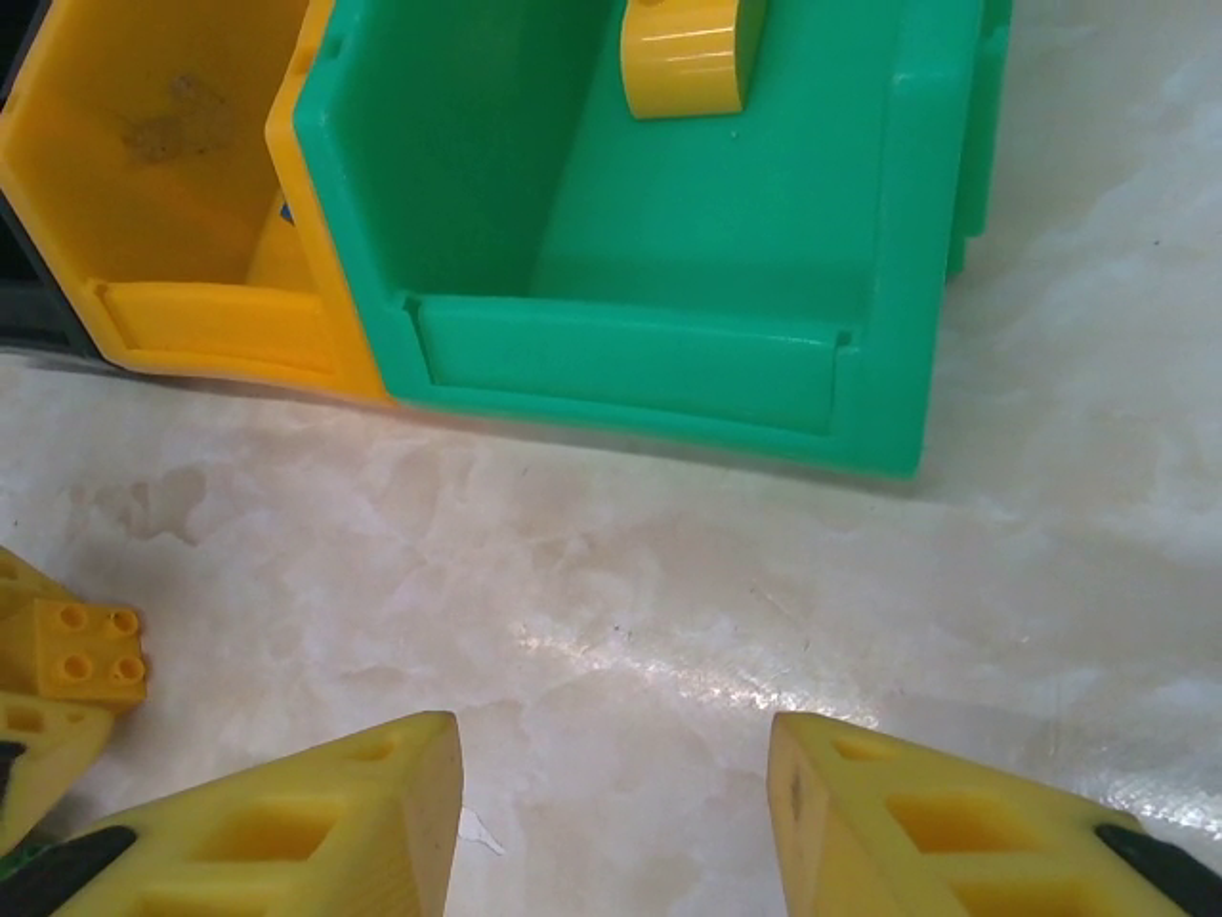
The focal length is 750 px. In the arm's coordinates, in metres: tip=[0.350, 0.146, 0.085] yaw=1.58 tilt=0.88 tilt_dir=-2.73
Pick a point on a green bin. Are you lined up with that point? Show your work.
Green bin: at (631, 365)
Going straight down, the gripper lands at: (765, 741)
Error right in the image ≈ -0.010 m
Error up in the image ≈ 0.070 m
Image right, in the arm's axes = (cos(yaw), sin(yaw)) = (cos(1.58), sin(1.58)) = (-0.009, 1.000)
Image up, in the arm's axes = (-sin(yaw), cos(yaw)) = (-1.000, -0.009)
Move = error right × image right + error up × image up = -0.010 × (-0.009, 1.000) + 0.070 × (-1.000, -0.009) = (-0.070, -0.011) m
Goal = tip + move = (0.350, 0.146) + (-0.070, -0.011) = (0.280, 0.135) m
Distance to move = √((-0.070)² + (-0.011)²) = 0.071 m
Lined up (within 0.02 m)? 0.071 ≥ 0.02, so no
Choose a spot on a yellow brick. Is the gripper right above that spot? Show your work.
Yellow brick: at (86, 652)
Going straight down, the gripper lands at: (765, 741)
Error right in the image ≈ -0.206 m
Error up in the image ≈ 0.026 m
Image right, in the arm's axes = (cos(yaw), sin(yaw)) = (cos(1.58), sin(1.58)) = (-0.009, 1.000)
Image up, in the arm's axes = (-sin(yaw), cos(yaw)) = (-1.000, -0.009)
Move = error right × image right + error up × image up = -0.206 × (-0.009, 1.000) + 0.026 × (-1.000, -0.009) = (-0.024, -0.206) m
Goal = tip + move = (0.350, 0.146) + (-0.024, -0.206) = (0.326, -0.060) m
Distance to move = √((-0.024)² + (-0.206)²) = 0.207 m
Lined up (within 0.02 m)? 0.207 ≥ 0.02, so no
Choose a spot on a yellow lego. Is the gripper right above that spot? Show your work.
Yellow lego: at (688, 46)
Going straight down, the gripper lands at: (765, 741)
Error right in the image ≈ 0.000 m
Error up in the image ≈ 0.166 m
Image right, in the arm's axes = (cos(yaw), sin(yaw)) = (cos(1.58), sin(1.58)) = (-0.009, 1.000)
Image up, in the arm's axes = (-sin(yaw), cos(yaw)) = (-1.000, -0.009)
Move = error right × image right + error up × image up = 0.000 × (-0.009, 1.000) + 0.166 × (-1.000, -0.009) = (-0.166, -0.001) m
Goal = tip + move = (0.350, 0.146) + (-0.166, -0.001) = (0.184, 0.145) m
Distance to move = √((-0.166)² + (-0.001)²) = 0.166 m
Lined up (within 0.02 m)? 0.166 ≥ 0.02, so no
